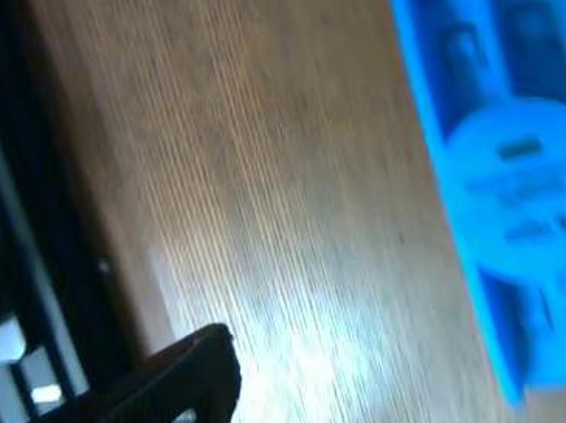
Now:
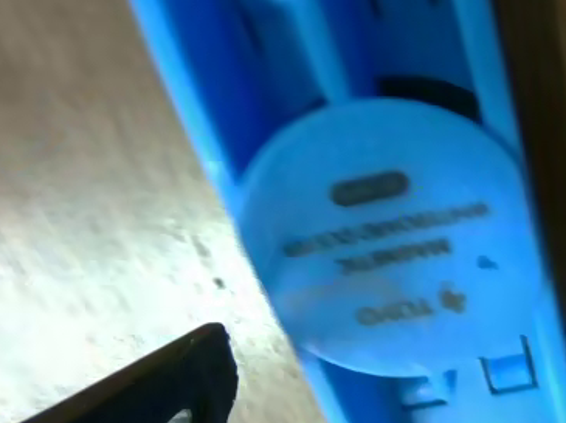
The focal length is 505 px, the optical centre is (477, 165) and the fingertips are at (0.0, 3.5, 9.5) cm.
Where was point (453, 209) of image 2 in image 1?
out of view
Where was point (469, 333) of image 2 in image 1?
out of view
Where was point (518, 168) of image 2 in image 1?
out of view
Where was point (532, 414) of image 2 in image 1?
out of view
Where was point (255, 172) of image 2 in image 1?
[454, 137]
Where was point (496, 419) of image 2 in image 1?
out of view
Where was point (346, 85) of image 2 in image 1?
[508, 89]
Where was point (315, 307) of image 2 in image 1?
[480, 223]
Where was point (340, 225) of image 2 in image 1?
[500, 169]
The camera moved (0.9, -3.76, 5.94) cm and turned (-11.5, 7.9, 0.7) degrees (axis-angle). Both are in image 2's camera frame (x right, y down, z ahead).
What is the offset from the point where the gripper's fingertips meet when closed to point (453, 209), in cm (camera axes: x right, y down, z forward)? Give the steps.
In image 1: out of view, so can't triangulate
Depth by eye ~ 8.2 cm
Right of the camera = (x - centre x) * depth / focal length = (453 - 477) * 8.2 / 505 = -0.4 cm
Down from the camera = (y - centre y) * depth / focal length = (209 - 165) * 8.2 / 505 = 0.7 cm
Offset = (right, down, depth) - fingertips = (-0.4, 0.7, 8.2) - (0.0, 3.5, 9.5) = (-0.4, -2.8, -1.3) cm
Would closing now pinch that exact spot? no
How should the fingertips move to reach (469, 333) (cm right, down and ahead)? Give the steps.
In image 1: out of view, so can't triangulate
Depth by eye ~ 9.1 cm
Right of the camera = (x - centre x) * depth / focal length = (469 - 477) * 9.1 / 505 = -0.1 cm
Down from the camera = (y - centre y) * depth / focal length = (333 - 165) * 9.1 / 505 = 3.0 cm
Offset = (right, down, depth) - fingertips = (-0.1, 3.0, 9.1) - (0.0, 3.5, 9.5) = (-0.1, -0.5, -0.4) cm
Would closing now pinch that exact spot? yes
